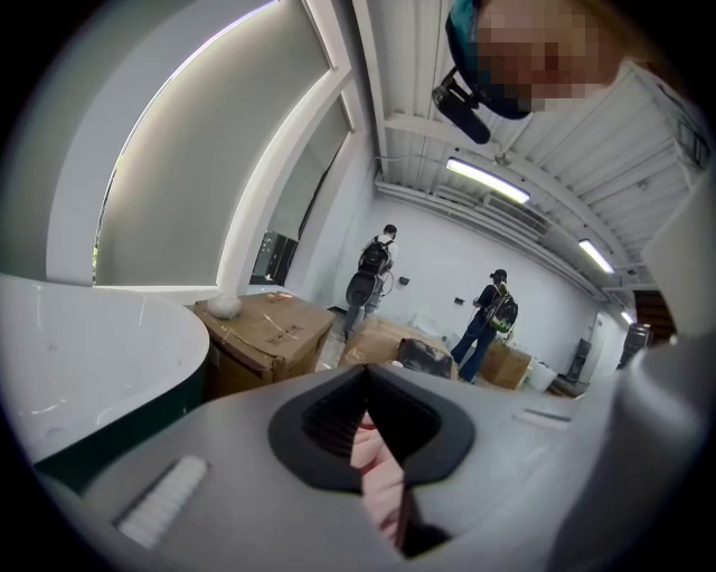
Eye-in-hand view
> camera to pixel (411, 236) distance pls
approximately 2.92m
> Which is more close to camera, pixel (369, 190) or pixel (422, 365)?
pixel (422, 365)
> How much farther into the scene does pixel (459, 201) lie than pixel (231, 205)?
approximately 1.57m
> Could you check which is nearer to the camera, pixel (408, 154) or pixel (357, 151)?
pixel (357, 151)
> How much distance lies between pixel (422, 365) and pixel (408, 154), point to point?
approximately 2.73m
> In the actual world, pixel (459, 201) is how far from pixel (231, 205)?
approximately 3.04m
